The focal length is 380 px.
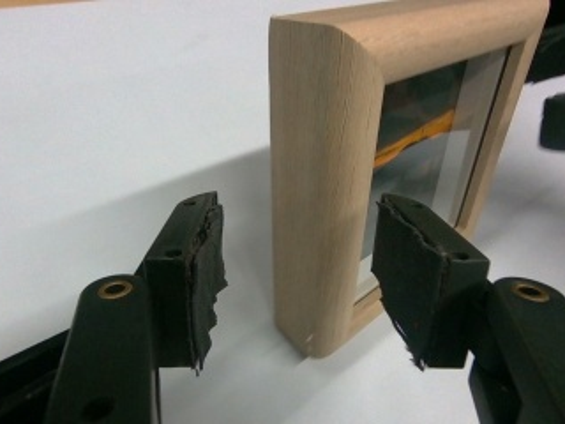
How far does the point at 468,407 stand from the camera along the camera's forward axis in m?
0.163

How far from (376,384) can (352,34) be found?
0.135 metres

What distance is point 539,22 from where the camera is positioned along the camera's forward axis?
14.2 cm

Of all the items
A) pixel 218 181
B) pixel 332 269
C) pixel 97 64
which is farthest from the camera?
pixel 97 64

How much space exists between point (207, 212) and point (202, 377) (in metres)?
0.081

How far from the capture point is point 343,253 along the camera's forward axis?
0.123 m

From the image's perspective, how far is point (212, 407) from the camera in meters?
0.137

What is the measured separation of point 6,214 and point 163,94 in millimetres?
117

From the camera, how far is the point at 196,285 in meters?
0.076

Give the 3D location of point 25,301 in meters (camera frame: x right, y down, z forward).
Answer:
(-0.099, 0.035, 0.142)

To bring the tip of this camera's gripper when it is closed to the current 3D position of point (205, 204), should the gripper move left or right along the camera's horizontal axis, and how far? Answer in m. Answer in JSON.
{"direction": "left", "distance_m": 0.024}

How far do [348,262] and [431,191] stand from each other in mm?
80

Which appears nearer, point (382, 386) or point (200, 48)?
point (382, 386)

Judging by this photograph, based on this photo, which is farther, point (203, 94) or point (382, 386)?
point (203, 94)

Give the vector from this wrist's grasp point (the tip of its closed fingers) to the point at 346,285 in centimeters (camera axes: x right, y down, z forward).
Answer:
(1.7, 1.8, 1.9)

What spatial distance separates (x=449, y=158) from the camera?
0.176 meters

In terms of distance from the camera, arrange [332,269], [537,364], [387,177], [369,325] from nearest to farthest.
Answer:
1. [537,364]
2. [332,269]
3. [387,177]
4. [369,325]

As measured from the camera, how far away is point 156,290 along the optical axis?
2.85 inches

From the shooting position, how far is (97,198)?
17.8 centimetres

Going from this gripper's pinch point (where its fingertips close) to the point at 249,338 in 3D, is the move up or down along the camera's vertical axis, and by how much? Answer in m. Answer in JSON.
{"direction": "down", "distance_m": 0.046}

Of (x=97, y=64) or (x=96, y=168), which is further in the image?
(x=97, y=64)

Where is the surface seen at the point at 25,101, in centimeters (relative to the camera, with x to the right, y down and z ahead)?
(-14.4, -6.2, 20.5)

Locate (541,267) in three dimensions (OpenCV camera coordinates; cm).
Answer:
(14.9, 3.2, 22.8)

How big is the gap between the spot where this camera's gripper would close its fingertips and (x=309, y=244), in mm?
12

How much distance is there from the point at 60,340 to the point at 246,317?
0.102m

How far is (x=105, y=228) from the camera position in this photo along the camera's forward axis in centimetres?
17.0

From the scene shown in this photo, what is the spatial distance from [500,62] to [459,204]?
66 millimetres
